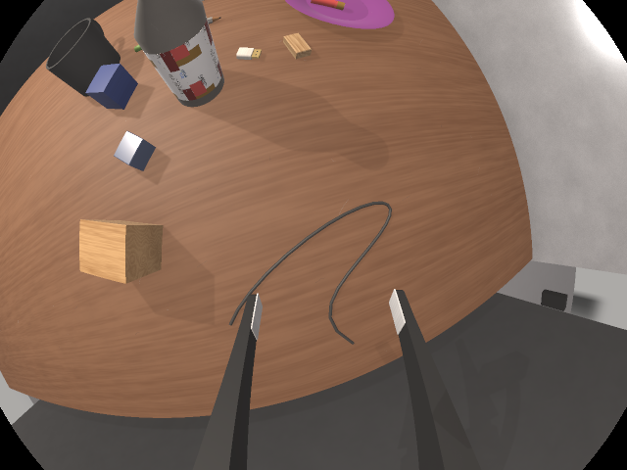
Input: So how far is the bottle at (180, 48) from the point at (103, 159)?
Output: Around 0.178 m
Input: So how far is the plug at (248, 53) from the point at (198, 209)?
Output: Around 0.190 m
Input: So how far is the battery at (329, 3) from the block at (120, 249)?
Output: Around 0.399 m
